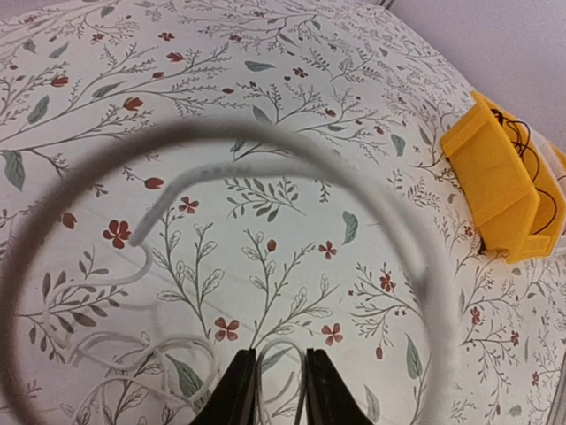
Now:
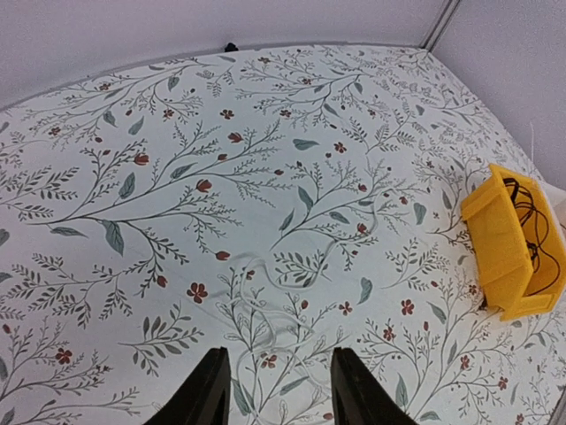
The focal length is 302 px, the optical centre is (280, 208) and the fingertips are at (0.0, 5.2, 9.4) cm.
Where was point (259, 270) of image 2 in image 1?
[205, 201]
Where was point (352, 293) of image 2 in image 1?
[334, 230]
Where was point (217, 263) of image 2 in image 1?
[147, 193]
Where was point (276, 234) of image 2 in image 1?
[227, 156]
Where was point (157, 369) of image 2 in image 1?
[63, 352]
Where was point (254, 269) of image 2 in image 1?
[197, 199]
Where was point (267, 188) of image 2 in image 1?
[214, 106]
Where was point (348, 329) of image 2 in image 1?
[335, 278]
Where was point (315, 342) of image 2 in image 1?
[292, 298]
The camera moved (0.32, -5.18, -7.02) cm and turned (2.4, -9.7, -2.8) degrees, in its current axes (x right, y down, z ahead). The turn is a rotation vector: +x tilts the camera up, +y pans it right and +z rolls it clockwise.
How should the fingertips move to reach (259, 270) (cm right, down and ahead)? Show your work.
Match in image 1: (205, 201)
Lens distortion: small
Without the rotation = (205, 201) rotated by (-2.4, 9.7, 2.8) degrees = (258, 211)
Shift in y = 211 - 270 = -59 px
Pixels from centre = 211 - 208 = 3 px
Depth = (focal length × move down - pixels from centre × move ahead) / shift = (302 × (-5.18) - 3 × (-7.02)) / (-59) = (-1564.36 - (-21.06)) / (-59) = -1543.3 / (-59) = 26.2 cm
Right of the camera = (x - centre x) × depth / focal length = (259 - 280) × 26.2 / 302 = -1.8 cm
Down from the camera = (y - centre y) × depth / focal length = (270 - 208) × 26.2 / 302 = 5.4 cm
From the fingertips = (right, down, depth) - fingertips = (-1.8, 5.4, 26.2) - (0.0, 5.2, 9.4) = (-1.8, 0.2, 16.8) cm
If I closed now, would that point be between the fingertips? no
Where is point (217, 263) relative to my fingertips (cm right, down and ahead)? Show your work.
Match in image 1: (147, 193)
Lens distortion: small
Without the rotation = (147, 193) rotated by (-2.4, 9.7, 2.8) degrees = (205, 201)
Shift in y = 201 - 263 = -62 px
Pixels from centre = 201 - 208 = -7 px
Depth = (focal length × move down - pixels from centre × move ahead) / shift = (302 × (-5.18) - (-7) × (-7.02)) / (-62) = (-1564.36 - 49.14) / (-62) = -1613.5 / (-62) = 26.0 cm
Right of the camera ≈ -5.5 cm
Down from the camera ≈ 4.9 cm
From the fingertips = (right, down, depth) - fingertips = (-5.5, 4.9, 26.0) - (0.0, 5.2, 9.4) = (-5.5, -0.3, 16.6) cm
If I closed now, would that point be between the fingertips? no
